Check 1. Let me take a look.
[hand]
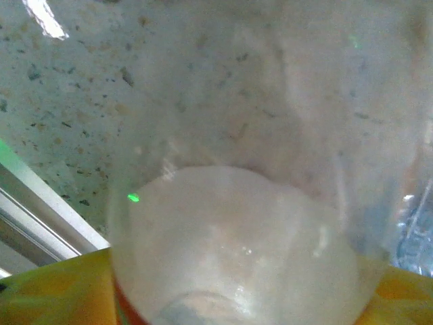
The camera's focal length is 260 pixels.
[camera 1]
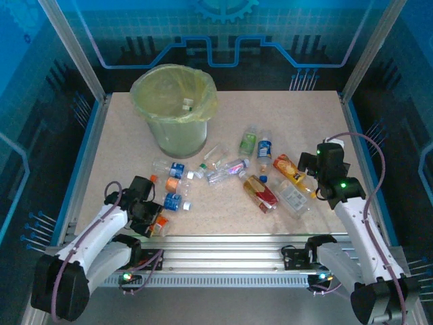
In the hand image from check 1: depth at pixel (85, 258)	7.8 centimetres
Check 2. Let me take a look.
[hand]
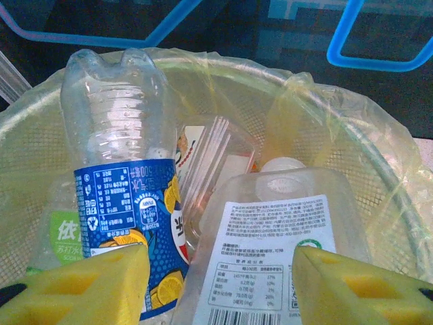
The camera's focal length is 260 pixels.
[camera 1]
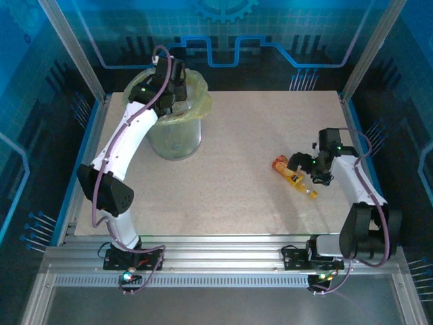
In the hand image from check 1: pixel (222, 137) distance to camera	8.2 centimetres
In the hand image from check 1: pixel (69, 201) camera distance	8.9 centimetres
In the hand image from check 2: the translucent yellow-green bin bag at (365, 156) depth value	15.5 centimetres
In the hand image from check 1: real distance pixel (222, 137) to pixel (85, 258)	5.5 centimetres
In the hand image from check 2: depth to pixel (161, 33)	37.1 centimetres
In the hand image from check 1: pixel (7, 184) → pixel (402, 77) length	14.4 centimetres
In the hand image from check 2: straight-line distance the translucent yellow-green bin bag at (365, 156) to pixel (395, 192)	2.6 centimetres
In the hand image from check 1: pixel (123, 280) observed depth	8.4 centimetres
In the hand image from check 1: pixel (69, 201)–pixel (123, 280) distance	3.2 centimetres
